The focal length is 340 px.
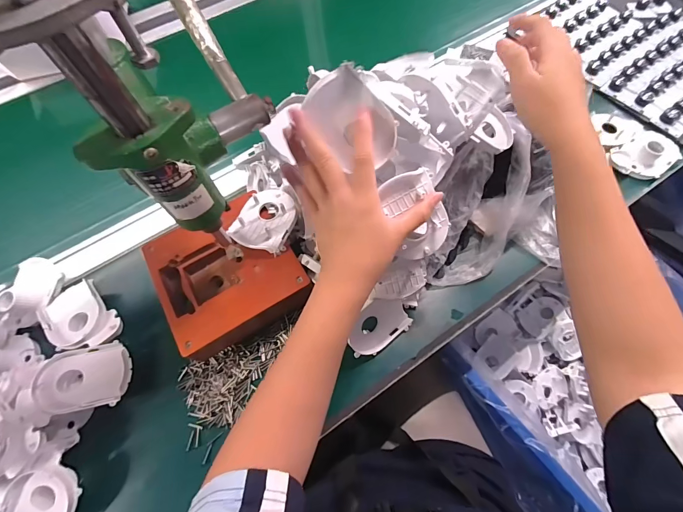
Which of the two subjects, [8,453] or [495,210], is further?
[495,210]

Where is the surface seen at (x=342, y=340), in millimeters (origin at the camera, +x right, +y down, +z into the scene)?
(1, 74, 301)

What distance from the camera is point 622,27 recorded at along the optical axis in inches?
23.19

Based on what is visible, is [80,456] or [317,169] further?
[80,456]

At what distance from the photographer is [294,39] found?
893 mm

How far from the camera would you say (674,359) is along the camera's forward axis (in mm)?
246

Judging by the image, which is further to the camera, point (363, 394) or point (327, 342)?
point (363, 394)

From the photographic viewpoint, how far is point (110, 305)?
44.5 cm

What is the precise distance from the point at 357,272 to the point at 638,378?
0.761ft

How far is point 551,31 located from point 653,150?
30.8 centimetres

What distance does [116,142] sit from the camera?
21.6 centimetres

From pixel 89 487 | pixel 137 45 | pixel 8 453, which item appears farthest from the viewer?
pixel 89 487

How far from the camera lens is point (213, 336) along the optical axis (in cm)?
36.9

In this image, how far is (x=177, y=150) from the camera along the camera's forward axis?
0.239 meters

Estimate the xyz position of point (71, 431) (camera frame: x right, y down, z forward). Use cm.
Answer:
(-29.7, 19.3, 39.0)

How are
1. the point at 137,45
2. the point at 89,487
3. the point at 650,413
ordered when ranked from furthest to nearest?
the point at 89,487
the point at 650,413
the point at 137,45

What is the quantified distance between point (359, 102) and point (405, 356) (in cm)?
28.5

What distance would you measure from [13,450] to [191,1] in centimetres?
44.0

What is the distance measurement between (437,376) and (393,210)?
1.258 ft

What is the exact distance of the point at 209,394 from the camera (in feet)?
1.304

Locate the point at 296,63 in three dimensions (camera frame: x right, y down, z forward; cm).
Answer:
(-12.3, -53.1, 92.5)

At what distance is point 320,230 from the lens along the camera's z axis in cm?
31.0

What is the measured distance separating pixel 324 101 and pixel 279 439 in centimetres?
27.2
